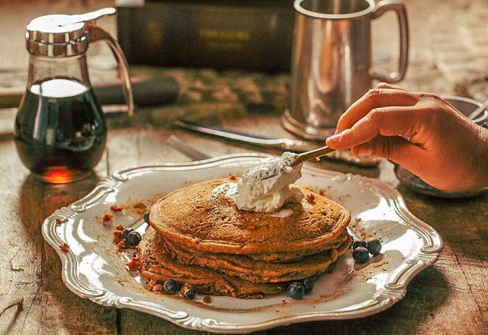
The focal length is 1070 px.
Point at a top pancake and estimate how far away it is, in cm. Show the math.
Position in the image: (244, 228)
Opposite edges: (149, 215), (345, 228)
Size in the image = sqrt((345 - 149)**2 + (228 - 215)**2) = 196 px
True size ~ 13.7 cm
Distance = focal length * true size / size in the image = 1070 * 13.7 / 196 = 74.8 cm
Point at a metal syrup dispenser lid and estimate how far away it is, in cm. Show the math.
Position in the image: (61, 33)
Opposite edges: (26, 44), (114, 12)
Size in the image = sqrt((114 - 26)**2 + (44 - 12)**2) = 94 px
True size ~ 7.4 cm
Distance = focal length * true size / size in the image = 1070 * 7.4 / 94 = 84.2 cm
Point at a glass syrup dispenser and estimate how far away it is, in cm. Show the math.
Position in the image: (63, 97)
Opposite edges: (56, 183), (71, 15)
Size in the image = sqrt((71 - 56)**2 + (183 - 15)**2) = 169 px
True size ~ 13.8 cm
Distance = focal length * true size / size in the image = 1070 * 13.8 / 169 = 87.4 cm
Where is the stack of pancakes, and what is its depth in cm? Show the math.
Position in the image: (239, 241)
Opposite edges: (139, 244), (351, 240)
Size in the image = sqrt((351 - 139)**2 + (244 - 240)**2) = 212 px
True size ~ 14.8 cm
Distance = focal length * true size / size in the image = 1070 * 14.8 / 212 = 74.7 cm
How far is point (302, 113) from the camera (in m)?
1.03
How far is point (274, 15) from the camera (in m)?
1.14
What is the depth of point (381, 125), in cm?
76.0
